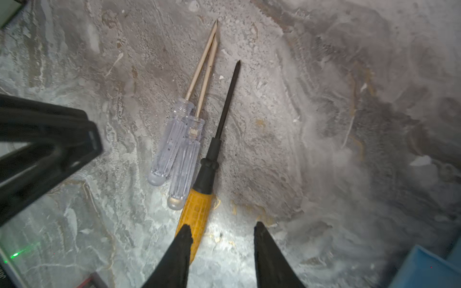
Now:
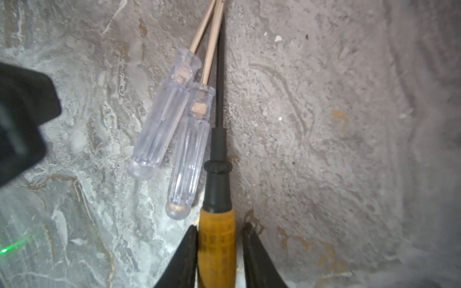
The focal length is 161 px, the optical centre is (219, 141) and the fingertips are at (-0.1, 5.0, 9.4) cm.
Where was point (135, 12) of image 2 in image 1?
[128, 62]
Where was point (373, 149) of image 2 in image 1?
[280, 142]
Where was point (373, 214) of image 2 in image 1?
[285, 182]
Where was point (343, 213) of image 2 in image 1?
[268, 184]
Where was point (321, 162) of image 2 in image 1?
[252, 152]
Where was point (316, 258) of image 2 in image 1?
[255, 217]
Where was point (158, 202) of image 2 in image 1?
[147, 192]
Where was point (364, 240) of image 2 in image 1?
[282, 201]
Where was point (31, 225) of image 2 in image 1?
[46, 224]
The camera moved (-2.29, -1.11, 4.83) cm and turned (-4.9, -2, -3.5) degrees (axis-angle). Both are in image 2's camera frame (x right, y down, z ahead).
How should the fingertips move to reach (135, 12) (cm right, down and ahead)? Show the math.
In image 1: (128, 62)
Lens distortion: small
Corrected for the turn = (128, 62) rotated by (4.9, 2, 3.5) degrees = (137, 40)
Disparity in y = 40 − 12 = 28 px
Pixels from centre = 40 − 141 = -101 px
Depth = (focal length × move down − pixels from centre × move ahead) / disparity = (161 × (-1.11) − (-101) × 4.83) / 28 = (-178.71 − (-487.83)) / 28 = 309.12 / 28 = 11.0 cm
Right of the camera ≈ -5.8 cm
Down from the camera ≈ -8.3 cm
From the fingertips = (right, down, depth) − fingertips = (-5.8, -8.3, 11.0) − (-0.1, 5.0, 9.4) = (-5.7, -13.3, 1.6) cm
Would closing now pinch that exact spot? no
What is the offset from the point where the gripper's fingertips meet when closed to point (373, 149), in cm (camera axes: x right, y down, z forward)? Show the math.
In image 1: (280, 142)
Lens distortion: small
Corrected for the turn = (280, 142) rotated by (4.9, 2, 3.5) degrees = (287, 132)
Disparity in x = 287 − 373 = -86 px
Pixels from centre = 287 − 219 = 68 px
Depth = (focal length × move right − pixels from centre × move ahead) / disparity = (161 × (-2.29) − 68 × 4.83) / (-86) = (-368.69 − 328.44) / (-86) = -697.13 / (-86) = 8.1 cm
Right of the camera = (x − centre x) × depth / focal length = (373 − 219) × 8.1 / 161 = 7.7 cm
Down from the camera = (y − centre y) × depth / focal length = (149 − 141) × 8.1 / 161 = 0.4 cm
From the fingertips = (right, down, depth) − fingertips = (7.7, 0.4, 8.1) − (-0.1, 5.0, 9.4) = (7.8, -4.6, -1.3) cm
Would closing now pinch that exact spot? no
